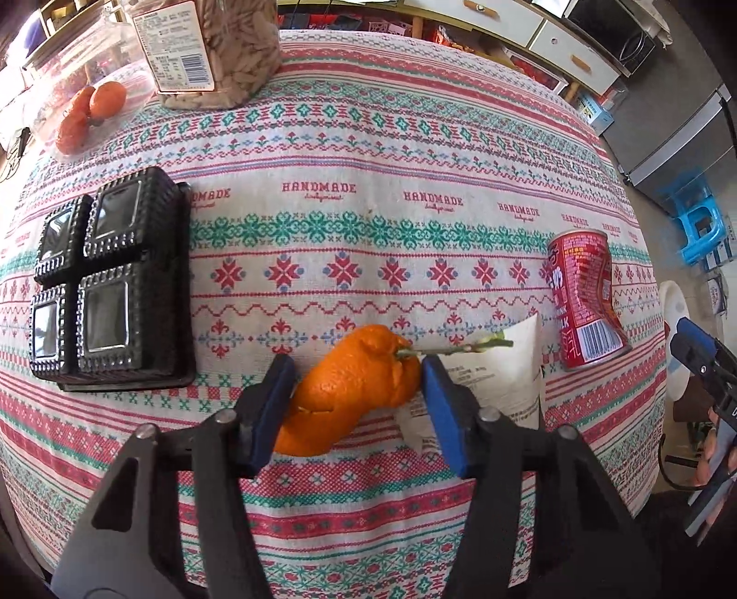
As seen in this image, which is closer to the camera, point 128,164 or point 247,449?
point 247,449

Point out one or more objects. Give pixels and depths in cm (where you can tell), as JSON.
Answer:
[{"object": "blue stool", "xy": [700, 221]}, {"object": "black four-cell tray", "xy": [110, 281]}, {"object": "patterned tablecloth", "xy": [368, 138], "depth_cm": 16.7}, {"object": "dented red can", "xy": [585, 300], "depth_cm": 12.2}, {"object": "white torn wrapper", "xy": [501, 368], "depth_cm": 11.7}]

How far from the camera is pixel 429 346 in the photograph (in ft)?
0.454

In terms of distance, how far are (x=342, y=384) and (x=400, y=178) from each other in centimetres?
12.6

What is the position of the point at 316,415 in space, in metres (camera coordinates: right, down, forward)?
(-0.014, 0.045, 0.094)

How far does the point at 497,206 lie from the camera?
0.171 metres

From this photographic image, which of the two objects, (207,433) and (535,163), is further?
(535,163)

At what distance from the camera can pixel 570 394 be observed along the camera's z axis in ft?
0.460

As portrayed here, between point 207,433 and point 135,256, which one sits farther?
point 135,256

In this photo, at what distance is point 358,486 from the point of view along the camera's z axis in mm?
109

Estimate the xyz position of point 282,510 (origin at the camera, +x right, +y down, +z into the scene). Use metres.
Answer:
(-0.034, 0.102, 0.098)

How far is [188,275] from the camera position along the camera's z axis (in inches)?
4.95

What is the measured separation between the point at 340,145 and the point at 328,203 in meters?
0.046

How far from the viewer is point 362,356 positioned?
10.0cm

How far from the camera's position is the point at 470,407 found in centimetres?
8.0

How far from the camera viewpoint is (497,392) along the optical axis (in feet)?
0.374

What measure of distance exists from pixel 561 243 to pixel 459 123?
0.124m

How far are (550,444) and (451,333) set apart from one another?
8.4cm
